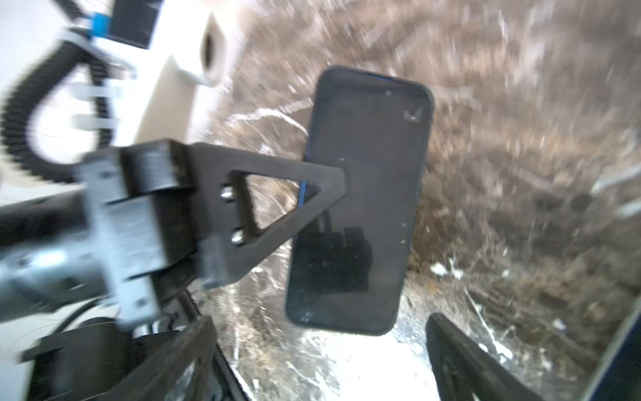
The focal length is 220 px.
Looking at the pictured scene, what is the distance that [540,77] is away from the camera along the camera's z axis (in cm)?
16.9

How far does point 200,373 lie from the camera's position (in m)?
0.085

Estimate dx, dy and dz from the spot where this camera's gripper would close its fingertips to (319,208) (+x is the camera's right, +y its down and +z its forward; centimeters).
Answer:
(0.0, -4.5, 3.1)

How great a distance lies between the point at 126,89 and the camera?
0.370 feet

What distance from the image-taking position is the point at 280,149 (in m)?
0.325

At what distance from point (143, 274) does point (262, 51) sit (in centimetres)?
45.3

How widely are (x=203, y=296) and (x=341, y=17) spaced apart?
1.434 ft

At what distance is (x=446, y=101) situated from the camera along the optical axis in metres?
0.204

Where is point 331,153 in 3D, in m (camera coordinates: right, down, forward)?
(0.006, -0.024, 0.132)

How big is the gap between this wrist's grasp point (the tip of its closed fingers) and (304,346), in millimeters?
160

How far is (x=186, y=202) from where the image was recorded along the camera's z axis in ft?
0.337

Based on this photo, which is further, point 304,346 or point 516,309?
point 304,346

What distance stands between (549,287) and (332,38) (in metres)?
0.344

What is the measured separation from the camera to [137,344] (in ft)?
0.891

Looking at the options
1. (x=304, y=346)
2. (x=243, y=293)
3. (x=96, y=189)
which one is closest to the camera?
(x=96, y=189)

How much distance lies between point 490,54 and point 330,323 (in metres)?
0.240

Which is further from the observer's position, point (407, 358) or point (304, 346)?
point (304, 346)

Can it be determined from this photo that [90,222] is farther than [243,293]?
No

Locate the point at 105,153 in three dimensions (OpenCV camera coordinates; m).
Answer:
(-0.077, -0.015, 0.080)

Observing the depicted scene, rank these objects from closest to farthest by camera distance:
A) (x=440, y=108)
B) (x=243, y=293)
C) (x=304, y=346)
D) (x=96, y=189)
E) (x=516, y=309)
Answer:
1. (x=96, y=189)
2. (x=516, y=309)
3. (x=440, y=108)
4. (x=304, y=346)
5. (x=243, y=293)

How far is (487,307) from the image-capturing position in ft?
0.505

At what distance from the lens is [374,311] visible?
0.138 meters

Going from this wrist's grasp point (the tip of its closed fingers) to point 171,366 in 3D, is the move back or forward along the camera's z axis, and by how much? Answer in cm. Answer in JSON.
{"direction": "back", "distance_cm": 2.6}

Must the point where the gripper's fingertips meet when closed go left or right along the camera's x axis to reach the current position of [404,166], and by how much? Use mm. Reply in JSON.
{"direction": "right", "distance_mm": 51}

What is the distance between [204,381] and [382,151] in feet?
0.436

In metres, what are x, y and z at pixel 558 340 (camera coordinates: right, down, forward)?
(0.141, 0.078, 0.132)

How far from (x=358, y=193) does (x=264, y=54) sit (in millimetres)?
404
